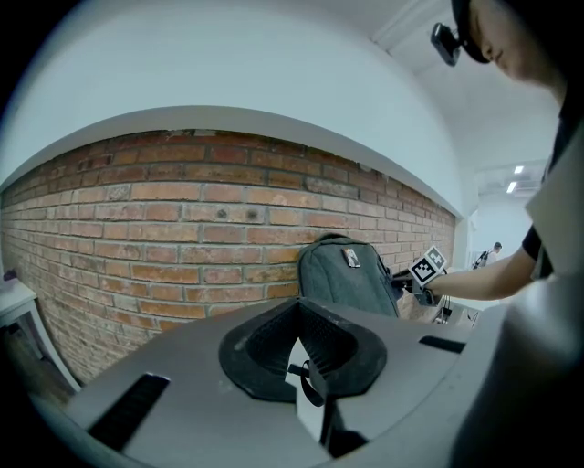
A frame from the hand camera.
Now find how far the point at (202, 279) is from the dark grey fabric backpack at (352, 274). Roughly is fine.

Roughly 42 centimeters

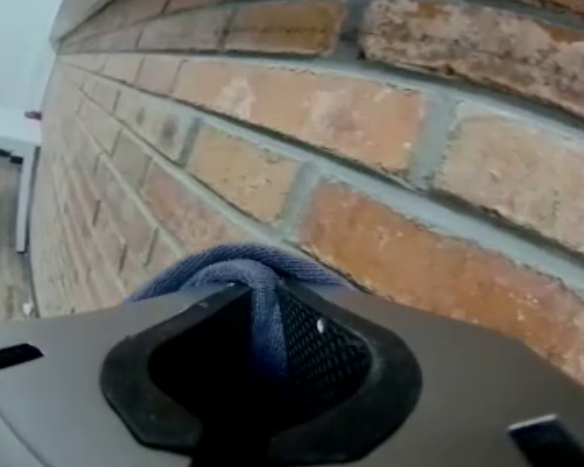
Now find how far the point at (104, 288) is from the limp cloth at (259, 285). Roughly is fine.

Roughly 34 centimeters

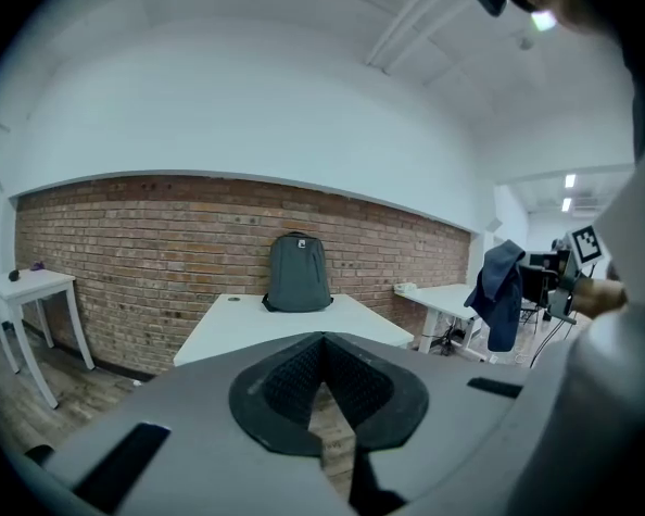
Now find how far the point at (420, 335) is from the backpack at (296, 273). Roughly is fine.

Roughly 156 centimeters

